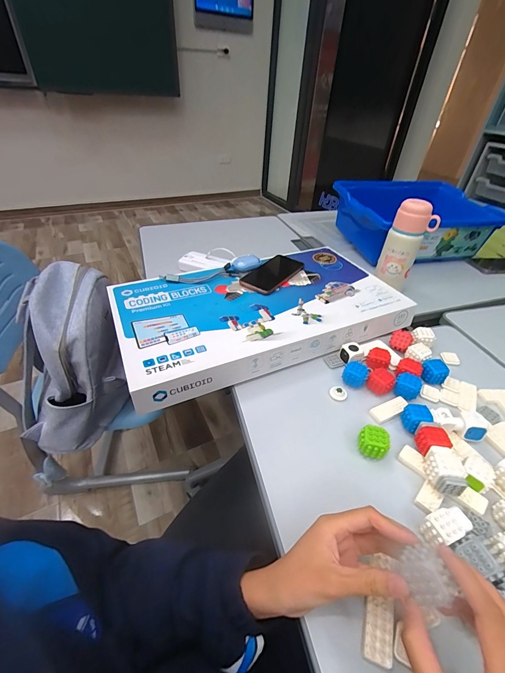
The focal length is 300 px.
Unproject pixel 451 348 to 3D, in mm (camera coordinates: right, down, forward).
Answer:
(384, 23, 588)

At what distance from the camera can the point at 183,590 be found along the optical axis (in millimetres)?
309

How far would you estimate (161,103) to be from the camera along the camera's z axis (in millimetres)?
2285

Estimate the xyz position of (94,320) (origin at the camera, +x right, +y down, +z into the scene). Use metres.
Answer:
(-0.310, -0.031, 0.597)

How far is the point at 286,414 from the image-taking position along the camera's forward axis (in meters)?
0.47

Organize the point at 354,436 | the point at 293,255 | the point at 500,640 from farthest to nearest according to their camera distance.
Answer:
the point at 293,255 > the point at 354,436 > the point at 500,640

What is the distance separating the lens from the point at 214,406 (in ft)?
3.96

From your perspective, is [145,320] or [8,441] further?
[8,441]

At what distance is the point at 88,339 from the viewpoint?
0.57m

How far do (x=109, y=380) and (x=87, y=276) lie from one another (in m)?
0.22

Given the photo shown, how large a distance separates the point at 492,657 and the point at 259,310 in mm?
480

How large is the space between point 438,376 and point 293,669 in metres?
0.43

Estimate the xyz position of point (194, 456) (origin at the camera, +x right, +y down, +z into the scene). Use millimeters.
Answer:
(-207, 428, 1079)

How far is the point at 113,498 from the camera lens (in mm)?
935

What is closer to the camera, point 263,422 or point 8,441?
point 263,422

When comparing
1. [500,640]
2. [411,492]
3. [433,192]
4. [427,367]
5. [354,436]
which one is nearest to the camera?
[500,640]

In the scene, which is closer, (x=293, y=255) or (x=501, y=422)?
(x=501, y=422)

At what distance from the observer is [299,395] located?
19.49 inches

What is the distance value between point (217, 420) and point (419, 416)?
0.86m

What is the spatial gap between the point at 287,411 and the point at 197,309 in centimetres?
25.0

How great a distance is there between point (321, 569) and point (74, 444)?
2.012 feet

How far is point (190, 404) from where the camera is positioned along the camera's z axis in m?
1.31

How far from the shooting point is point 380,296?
0.63 m
